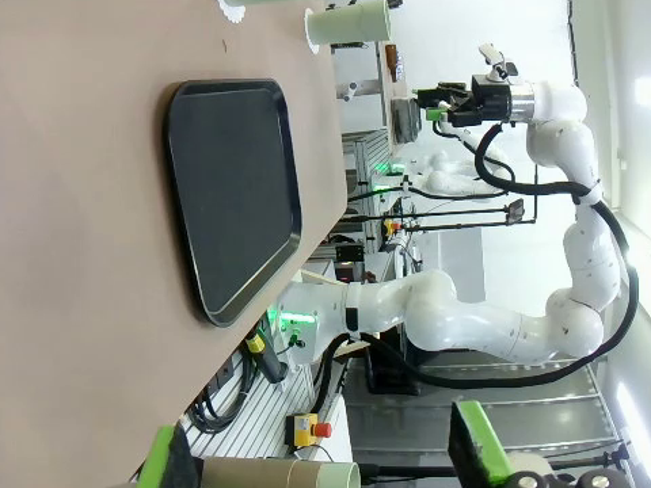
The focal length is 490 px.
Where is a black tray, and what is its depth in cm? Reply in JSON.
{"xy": [227, 140], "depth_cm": 56.6}
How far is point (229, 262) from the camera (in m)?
0.564
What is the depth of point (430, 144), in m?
2.827
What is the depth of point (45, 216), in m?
0.292
